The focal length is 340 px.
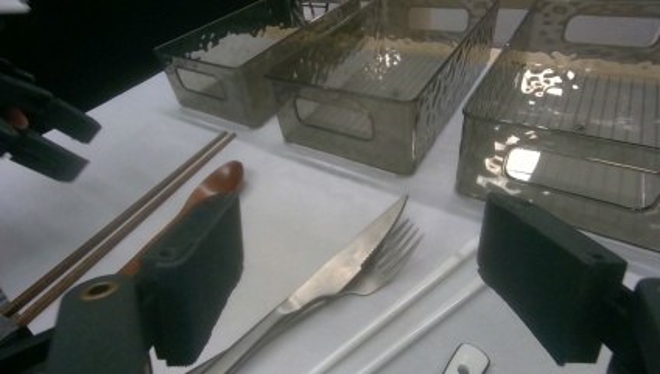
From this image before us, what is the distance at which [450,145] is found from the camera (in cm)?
32.5

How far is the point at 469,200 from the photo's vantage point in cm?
27.4

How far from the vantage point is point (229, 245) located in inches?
3.54

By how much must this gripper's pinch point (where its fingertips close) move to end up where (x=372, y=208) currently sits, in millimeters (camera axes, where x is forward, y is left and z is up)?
(170, -28, -11)

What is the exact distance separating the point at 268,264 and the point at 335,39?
0.968ft

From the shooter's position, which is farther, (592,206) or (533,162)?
(533,162)

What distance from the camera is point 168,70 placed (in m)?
0.415

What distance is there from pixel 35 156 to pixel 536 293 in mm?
302

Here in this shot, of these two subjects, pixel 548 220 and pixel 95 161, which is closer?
pixel 548 220

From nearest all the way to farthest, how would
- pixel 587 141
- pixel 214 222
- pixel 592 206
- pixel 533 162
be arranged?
pixel 214 222, pixel 587 141, pixel 592 206, pixel 533 162

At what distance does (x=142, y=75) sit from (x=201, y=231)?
2.455ft

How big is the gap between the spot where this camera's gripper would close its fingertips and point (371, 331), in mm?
129

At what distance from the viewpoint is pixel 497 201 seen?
8.5 centimetres

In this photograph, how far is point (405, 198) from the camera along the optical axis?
0.865 feet

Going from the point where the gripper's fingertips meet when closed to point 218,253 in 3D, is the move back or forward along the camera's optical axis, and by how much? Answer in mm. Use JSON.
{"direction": "back", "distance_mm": 29}

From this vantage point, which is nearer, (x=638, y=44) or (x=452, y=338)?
(x=452, y=338)

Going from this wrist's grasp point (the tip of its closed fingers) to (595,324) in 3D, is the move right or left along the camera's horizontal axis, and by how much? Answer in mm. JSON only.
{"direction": "right", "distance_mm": 41}

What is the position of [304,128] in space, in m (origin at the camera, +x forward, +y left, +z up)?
(0.336, 0.024, 0.057)

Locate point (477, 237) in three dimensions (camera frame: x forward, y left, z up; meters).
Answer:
(0.248, -0.109, -0.038)

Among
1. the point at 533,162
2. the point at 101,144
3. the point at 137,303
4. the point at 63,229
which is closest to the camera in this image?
the point at 137,303

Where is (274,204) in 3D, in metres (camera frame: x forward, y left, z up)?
(0.302, 0.048, -0.016)

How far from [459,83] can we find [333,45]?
0.164m

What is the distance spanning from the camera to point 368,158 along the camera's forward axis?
31.3cm

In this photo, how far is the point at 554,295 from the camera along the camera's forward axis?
68 mm

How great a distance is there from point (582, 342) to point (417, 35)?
1.572 feet

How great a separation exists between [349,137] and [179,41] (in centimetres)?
27.7

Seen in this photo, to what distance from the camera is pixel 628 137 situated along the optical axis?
11.97 inches
